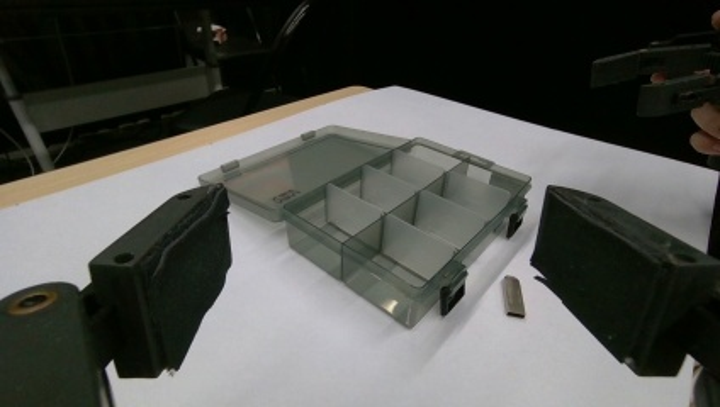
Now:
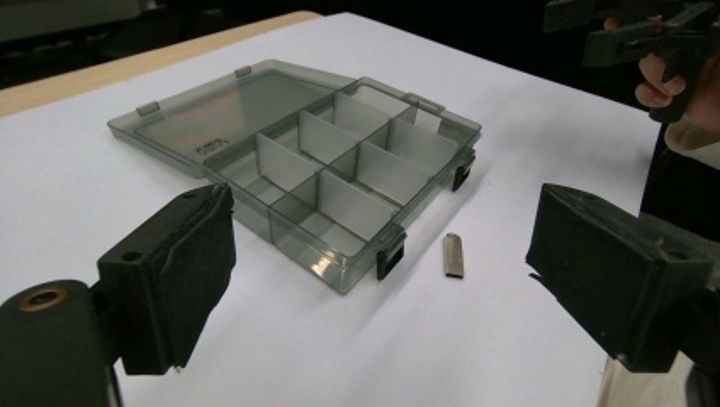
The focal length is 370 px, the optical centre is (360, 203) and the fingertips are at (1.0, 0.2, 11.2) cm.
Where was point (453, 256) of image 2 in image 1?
[513, 296]
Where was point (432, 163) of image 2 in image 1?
[486, 211]
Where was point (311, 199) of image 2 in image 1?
[375, 242]
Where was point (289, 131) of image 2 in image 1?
[352, 184]
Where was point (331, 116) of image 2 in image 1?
[390, 171]
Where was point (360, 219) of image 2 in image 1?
[422, 260]
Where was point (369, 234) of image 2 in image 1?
[430, 274]
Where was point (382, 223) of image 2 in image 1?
[444, 261]
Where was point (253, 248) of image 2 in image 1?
[323, 285]
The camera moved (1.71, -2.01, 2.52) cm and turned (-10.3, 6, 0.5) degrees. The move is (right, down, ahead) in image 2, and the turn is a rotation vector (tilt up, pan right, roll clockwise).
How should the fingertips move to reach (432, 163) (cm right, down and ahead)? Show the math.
Same point in image 1: (486, 211)
Lens distortion: small
Without the rotation = (486, 211) rotated by (10.3, -6, -0.5) degrees = (445, 144)
Disparity in y = 144 − 163 = -19 px
Pixels from centre = 144 − 203 = -59 px
Depth = (focal length × move down − pixels from centre × move ahead) / disparity = (370 × (-2.01) − (-59) × 2.52) / (-19) = (-743.7 − (-148.68)) / (-19) = -595.02 / (-19) = 31.3 cm
Right of the camera = (x − centre x) × depth / focal length = (432 − 360) × 31.3 / 370 = 6.1 cm
Down from the camera = (y − centre y) × depth / focal length = (163 − 203) × 31.3 / 370 = -3.4 cm
Offset = (right, down, depth) − fingertips = (6.1, -3.4, 31.3) − (1.0, 0.2, 11.2) = (5.1, -3.6, 20.1) cm
Would closing now pinch that exact spot? no
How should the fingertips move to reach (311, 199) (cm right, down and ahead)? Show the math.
Same point in image 1: (375, 242)
Lens distortion: small
Without the rotation = (375, 242) rotated by (10.3, -6, -0.5) degrees = (336, 175)
Disparity in x = 336 − 311 = 25 px
Pixels from centre = 336 − 360 = -24 px
Depth = (focal length × move right − pixels from centre × move ahead) / disparity = (370 × 1.71 − (-24) × 2.52) / 25 = (632.7 − (-60.48)) / 25 = 693.18 / 25 = 27.7 cm
Right of the camera = (x − centre x) × depth / focal length = (311 − 360) × 27.7 / 370 = -3.7 cm
Down from the camera = (y − centre y) × depth / focal length = (199 − 203) × 27.7 / 370 = -0.3 cm
Offset = (right, down, depth) − fingertips = (-3.7, -0.3, 27.7) − (1.0, 0.2, 11.2) = (-4.7, -0.5, 16.5) cm
Would closing now pinch that exact spot? no
